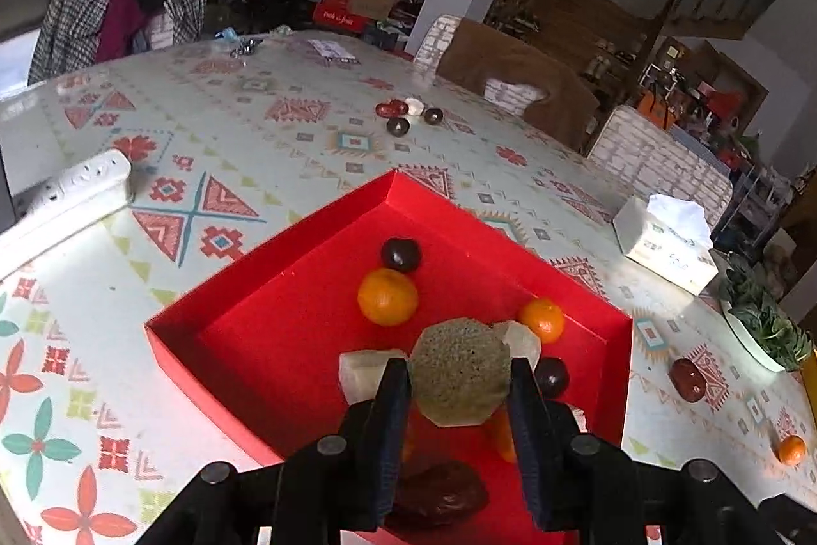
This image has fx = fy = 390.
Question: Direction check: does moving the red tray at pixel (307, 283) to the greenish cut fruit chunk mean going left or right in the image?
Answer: right

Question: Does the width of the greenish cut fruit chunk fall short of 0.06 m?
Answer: yep

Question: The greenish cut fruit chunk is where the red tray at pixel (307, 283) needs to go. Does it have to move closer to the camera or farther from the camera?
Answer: closer

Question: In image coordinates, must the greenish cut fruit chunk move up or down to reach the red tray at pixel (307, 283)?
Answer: up

